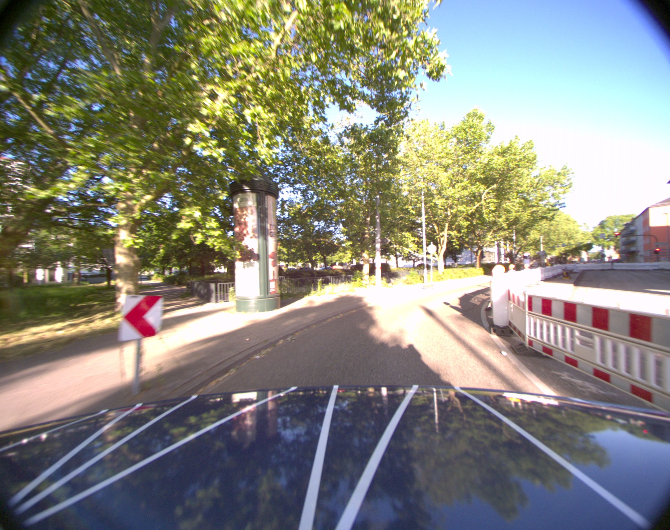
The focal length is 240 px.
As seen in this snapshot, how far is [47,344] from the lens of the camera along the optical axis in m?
5.05

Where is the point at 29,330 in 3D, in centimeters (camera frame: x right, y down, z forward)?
(-899, 184, 691)

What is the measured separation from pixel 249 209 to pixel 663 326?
12.4 metres

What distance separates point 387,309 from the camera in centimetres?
939

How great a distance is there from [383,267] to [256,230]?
69.7ft

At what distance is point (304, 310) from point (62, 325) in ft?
24.5

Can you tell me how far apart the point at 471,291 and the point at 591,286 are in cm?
892

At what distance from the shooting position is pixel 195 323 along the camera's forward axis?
7.12 m

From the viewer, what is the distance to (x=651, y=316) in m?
7.70

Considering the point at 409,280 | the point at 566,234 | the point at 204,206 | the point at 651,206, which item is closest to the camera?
the point at 204,206

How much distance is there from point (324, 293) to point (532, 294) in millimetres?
11213

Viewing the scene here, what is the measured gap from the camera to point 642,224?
54.2 m

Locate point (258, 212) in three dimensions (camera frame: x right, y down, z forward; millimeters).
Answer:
(-2584, -1820, 7781)

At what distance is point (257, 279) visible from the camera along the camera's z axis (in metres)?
7.76

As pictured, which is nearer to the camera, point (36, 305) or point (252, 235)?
point (252, 235)

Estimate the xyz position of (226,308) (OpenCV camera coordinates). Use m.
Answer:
(-4.59, 1.69, 9.86)

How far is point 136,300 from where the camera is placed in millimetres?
7544

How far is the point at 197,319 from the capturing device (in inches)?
300

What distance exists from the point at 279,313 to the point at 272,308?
14.6 inches

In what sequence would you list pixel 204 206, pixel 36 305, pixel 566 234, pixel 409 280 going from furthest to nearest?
pixel 566 234
pixel 409 280
pixel 36 305
pixel 204 206

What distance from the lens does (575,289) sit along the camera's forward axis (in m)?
15.2

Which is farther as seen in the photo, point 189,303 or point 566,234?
point 566,234

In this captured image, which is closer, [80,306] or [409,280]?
[80,306]
